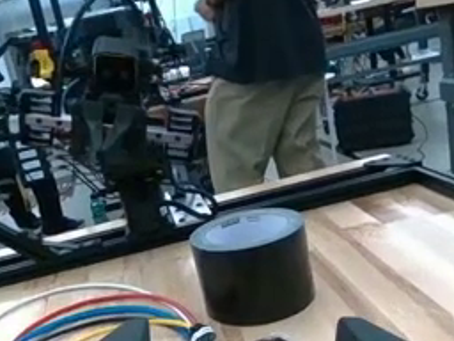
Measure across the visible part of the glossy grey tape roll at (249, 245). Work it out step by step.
Actual span ≈ 9.7 cm
Opposite edges: (199, 276), (308, 258)
Apparent span = √((308 - 199)² + (276 - 258)²) = 110 px
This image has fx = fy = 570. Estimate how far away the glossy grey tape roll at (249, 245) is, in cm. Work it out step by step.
Distance = focal length · actual span / apparent span = 570 · 9.7 / 110 = 50.3 cm
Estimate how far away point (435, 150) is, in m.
3.719
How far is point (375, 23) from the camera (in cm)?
492.2
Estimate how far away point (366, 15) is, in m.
4.883
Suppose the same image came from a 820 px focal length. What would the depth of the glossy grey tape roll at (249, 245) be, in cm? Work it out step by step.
Distance = focal length · actual span / apparent span = 820 · 9.7 / 110 = 72.3 cm
